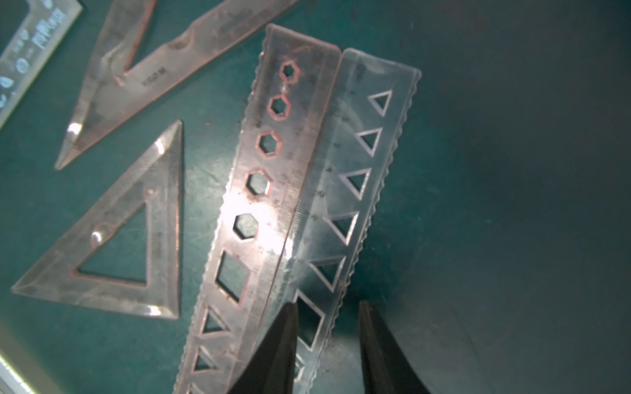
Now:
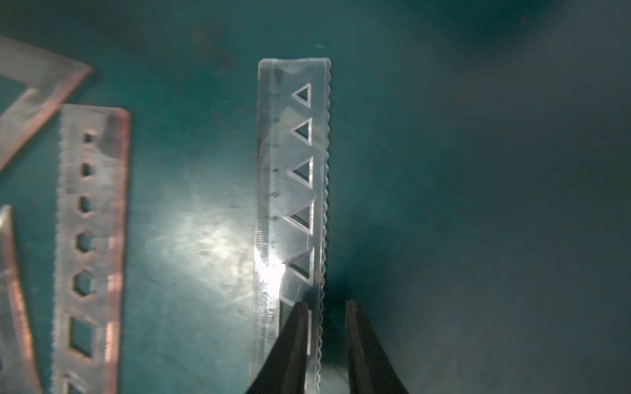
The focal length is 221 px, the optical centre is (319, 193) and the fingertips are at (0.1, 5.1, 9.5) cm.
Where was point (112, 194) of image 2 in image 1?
[301, 142]
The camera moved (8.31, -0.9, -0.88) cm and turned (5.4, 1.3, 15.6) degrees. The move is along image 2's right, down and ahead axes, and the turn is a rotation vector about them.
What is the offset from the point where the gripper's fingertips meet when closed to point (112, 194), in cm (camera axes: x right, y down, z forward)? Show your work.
In image 1: (301, 142)
Lens distortion: small
With the camera's turn undone = (301, 142) rotated by (-5.4, -1.3, -15.6) degrees = (286, 170)
Disparity in x = 286 - 112 = 174 px
Pixels from centre = 286 - 319 = -33 px
Depth = (focal length * move right - pixels from centre * move ahead) / disparity = (221 * 8.31 - (-33) * (-0.88)) / 174 = (1836.51 - 29.04) / 174 = 1807.47 / 174 = 10.4 cm
Right of the camera = (x - centre x) * depth / focal length = (112 - 319) * 10.4 / 221 = -9.7 cm
Down from the camera = (y - centre y) * depth / focal length = (194 - 193) * 10.4 / 221 = 0.0 cm
From the fingertips = (right, down, depth) - fingertips = (-9.7, 0.0, 10.4) - (0.1, 5.1, 9.5) = (-9.8, -5.1, 0.9) cm
Would the fingertips close on that exact spot? no
